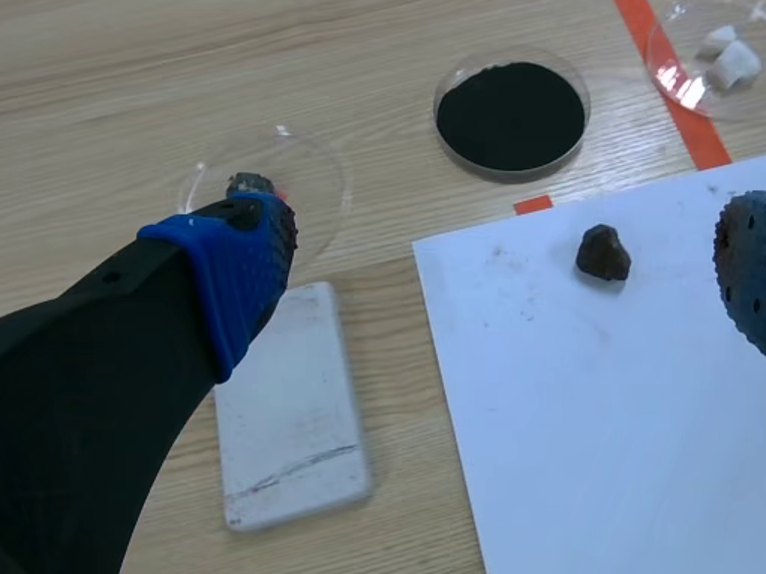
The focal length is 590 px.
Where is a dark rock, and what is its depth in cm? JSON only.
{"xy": [601, 258], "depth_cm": 28.7}
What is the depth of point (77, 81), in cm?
38.0
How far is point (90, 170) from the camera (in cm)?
34.9
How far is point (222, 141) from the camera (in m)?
0.35
